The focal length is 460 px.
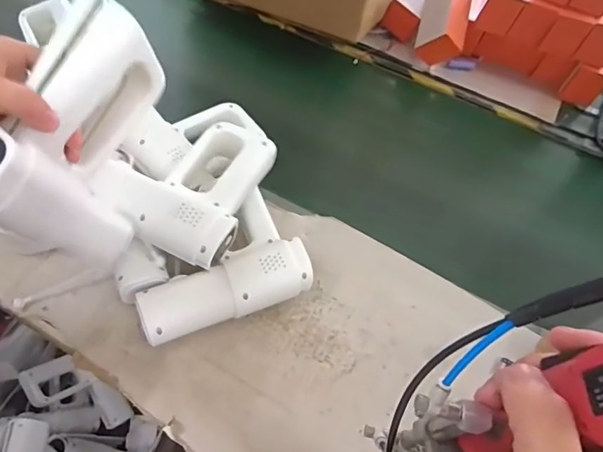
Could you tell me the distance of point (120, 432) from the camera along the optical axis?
37.66 inches

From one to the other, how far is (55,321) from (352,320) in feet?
1.210

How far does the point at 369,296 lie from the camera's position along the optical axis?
606 mm

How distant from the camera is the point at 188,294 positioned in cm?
50.1

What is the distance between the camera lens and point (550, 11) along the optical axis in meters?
0.875

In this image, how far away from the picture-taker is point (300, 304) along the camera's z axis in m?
0.581

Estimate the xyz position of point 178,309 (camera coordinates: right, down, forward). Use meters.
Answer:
(-0.139, 0.095, 0.491)

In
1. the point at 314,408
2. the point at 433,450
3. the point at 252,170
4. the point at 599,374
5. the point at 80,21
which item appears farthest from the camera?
the point at 252,170

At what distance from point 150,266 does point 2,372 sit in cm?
59.1

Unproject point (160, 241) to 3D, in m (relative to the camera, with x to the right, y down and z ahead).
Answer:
(-0.155, 0.018, 0.481)

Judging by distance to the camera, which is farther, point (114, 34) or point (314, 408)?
point (314, 408)

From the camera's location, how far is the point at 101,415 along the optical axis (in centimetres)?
94.9

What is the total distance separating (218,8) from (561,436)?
3.287 ft

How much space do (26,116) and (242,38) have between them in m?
0.733

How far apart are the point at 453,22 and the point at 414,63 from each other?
9.0cm

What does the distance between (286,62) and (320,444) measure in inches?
28.26

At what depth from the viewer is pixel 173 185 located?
0.532 meters

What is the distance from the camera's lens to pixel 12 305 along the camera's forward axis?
1.653ft

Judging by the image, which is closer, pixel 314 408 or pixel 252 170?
pixel 314 408

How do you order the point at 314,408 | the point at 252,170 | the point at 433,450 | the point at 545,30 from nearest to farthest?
the point at 433,450
the point at 314,408
the point at 252,170
the point at 545,30

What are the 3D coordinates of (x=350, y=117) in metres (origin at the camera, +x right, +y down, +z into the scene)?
(0.081, -0.196, 0.896)

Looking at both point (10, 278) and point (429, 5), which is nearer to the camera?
point (10, 278)

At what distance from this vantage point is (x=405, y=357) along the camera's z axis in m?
0.559
